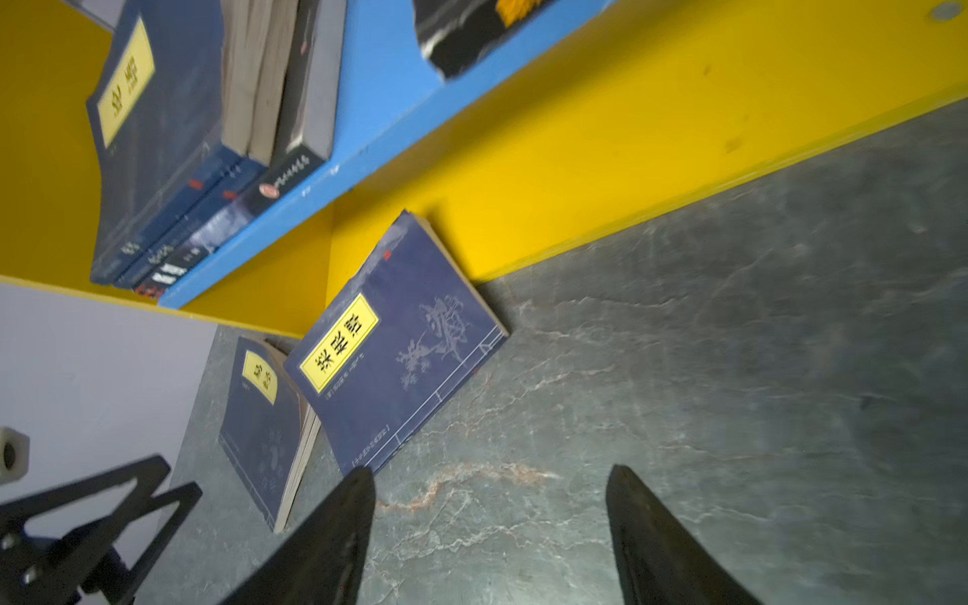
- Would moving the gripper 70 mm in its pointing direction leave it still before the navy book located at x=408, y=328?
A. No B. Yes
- B
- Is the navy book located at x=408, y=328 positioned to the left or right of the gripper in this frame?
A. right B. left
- B
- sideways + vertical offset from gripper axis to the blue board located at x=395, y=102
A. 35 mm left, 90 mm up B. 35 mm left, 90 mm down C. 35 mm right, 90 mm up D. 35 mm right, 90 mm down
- A
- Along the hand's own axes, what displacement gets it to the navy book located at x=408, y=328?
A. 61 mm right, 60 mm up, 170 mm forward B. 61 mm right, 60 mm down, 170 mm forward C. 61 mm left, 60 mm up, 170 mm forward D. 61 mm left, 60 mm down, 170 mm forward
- D
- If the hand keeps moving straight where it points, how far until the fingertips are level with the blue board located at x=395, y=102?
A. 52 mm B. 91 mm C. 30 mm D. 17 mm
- B
